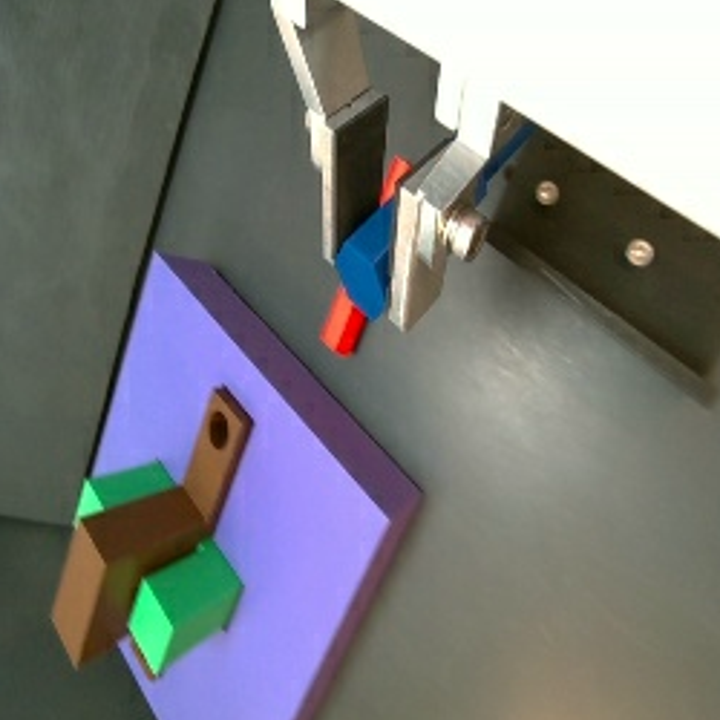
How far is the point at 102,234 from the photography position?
0.399m

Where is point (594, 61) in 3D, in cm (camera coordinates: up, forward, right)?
(3.1, 6.3, 3.3)

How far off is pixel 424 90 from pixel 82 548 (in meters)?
0.290

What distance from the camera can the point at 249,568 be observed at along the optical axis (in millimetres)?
294

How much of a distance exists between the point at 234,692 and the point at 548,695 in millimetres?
199

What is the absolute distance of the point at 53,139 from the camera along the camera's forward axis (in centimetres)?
36.6

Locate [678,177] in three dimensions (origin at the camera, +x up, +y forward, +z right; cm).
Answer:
(1.9, 6.1, 4.3)

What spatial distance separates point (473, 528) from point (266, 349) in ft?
0.533

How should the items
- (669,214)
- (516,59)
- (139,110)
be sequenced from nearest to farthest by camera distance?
(516,59) < (669,214) < (139,110)

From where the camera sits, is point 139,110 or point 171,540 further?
point 139,110

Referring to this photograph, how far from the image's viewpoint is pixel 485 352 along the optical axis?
0.271 metres

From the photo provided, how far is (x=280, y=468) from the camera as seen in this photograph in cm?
27.9

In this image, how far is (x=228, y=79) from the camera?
0.368 metres

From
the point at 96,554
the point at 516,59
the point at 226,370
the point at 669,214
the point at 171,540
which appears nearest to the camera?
the point at 516,59

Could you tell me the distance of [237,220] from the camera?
0.365 meters

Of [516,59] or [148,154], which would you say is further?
[148,154]

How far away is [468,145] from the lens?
0.103 m

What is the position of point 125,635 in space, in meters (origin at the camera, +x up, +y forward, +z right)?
(-0.130, 0.279, -0.148)

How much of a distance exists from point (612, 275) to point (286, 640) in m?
0.245

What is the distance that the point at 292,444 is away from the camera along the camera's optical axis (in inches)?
10.81

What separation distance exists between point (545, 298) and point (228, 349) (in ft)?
0.649

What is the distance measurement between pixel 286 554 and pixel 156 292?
0.576ft

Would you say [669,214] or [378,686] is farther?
[378,686]
